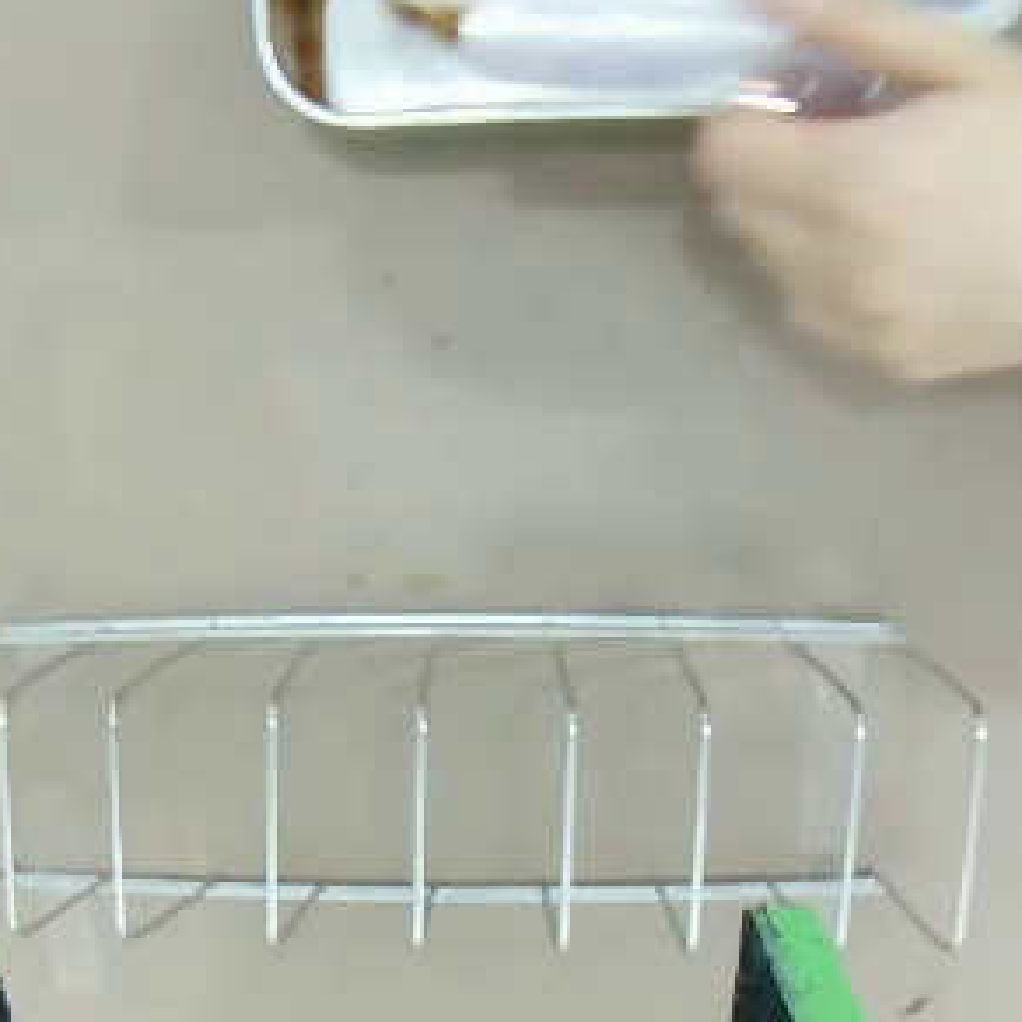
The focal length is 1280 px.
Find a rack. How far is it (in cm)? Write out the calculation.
Pixel: (579, 771)
Edges: (430, 617), (430, 939)
Size in the image = 939 − 617 = 322 px
True size ≈ 10.8 cm
Distance = focal length × true size ÷ size in the image = 1280 × 10.8 ÷ 322 = 42.9 cm
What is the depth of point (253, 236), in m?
0.40
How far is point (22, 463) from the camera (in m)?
0.41
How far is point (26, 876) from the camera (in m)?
0.43
